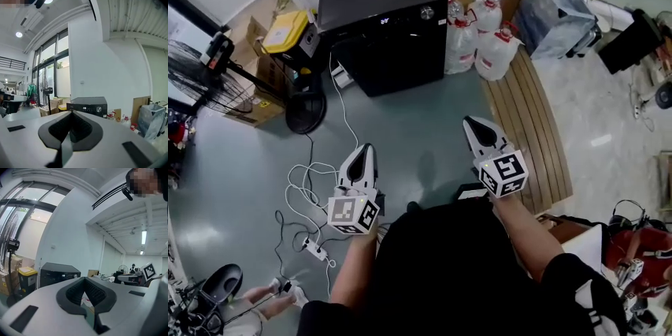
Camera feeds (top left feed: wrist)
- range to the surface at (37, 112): 1.6 meters
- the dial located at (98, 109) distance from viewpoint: 0.6 meters
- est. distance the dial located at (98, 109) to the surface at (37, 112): 2.6 meters
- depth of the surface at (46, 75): 2.4 meters
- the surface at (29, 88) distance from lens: 2.0 meters
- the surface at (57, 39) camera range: 2.4 meters
